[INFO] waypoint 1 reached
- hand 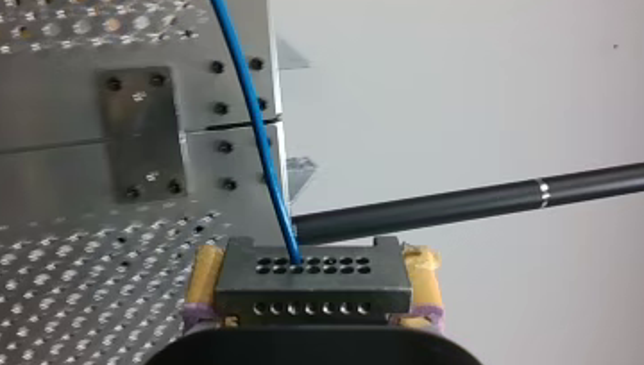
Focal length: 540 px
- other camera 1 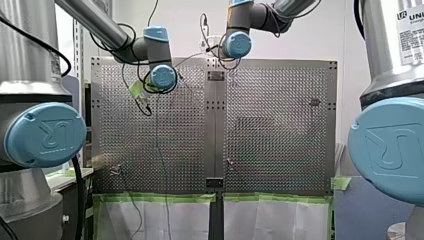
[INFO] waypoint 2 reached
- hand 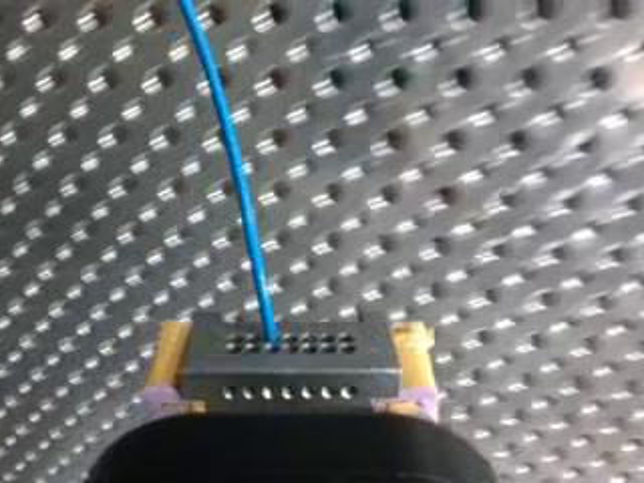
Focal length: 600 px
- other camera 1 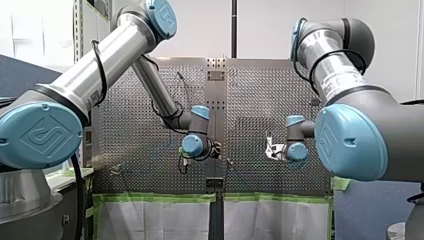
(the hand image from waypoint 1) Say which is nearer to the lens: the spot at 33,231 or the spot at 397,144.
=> the spot at 33,231
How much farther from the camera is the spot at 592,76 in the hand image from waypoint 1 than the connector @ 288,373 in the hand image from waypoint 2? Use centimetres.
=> 39.8 cm
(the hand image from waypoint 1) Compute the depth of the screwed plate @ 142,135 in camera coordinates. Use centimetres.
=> 39.5 cm
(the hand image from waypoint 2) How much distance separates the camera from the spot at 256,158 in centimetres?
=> 21.8 cm
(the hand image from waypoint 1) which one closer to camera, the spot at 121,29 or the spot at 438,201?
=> the spot at 121,29
